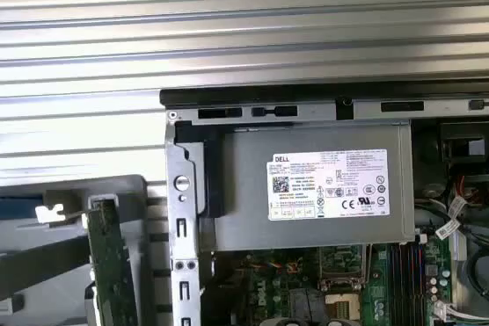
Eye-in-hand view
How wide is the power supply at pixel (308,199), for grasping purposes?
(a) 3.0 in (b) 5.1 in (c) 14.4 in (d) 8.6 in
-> a
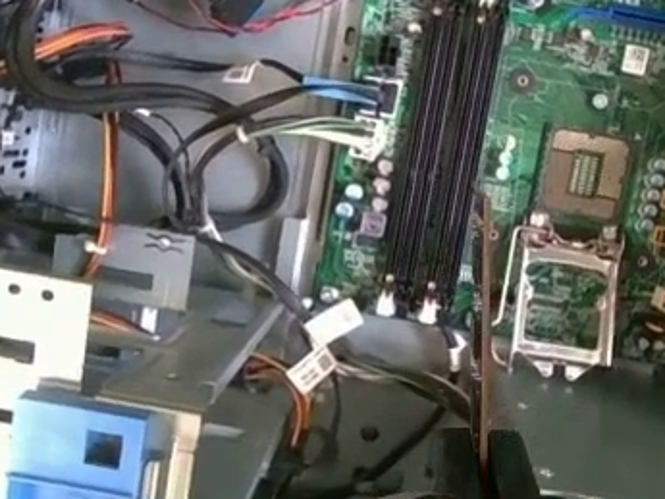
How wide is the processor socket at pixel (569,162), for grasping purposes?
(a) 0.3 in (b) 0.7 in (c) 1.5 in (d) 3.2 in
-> c
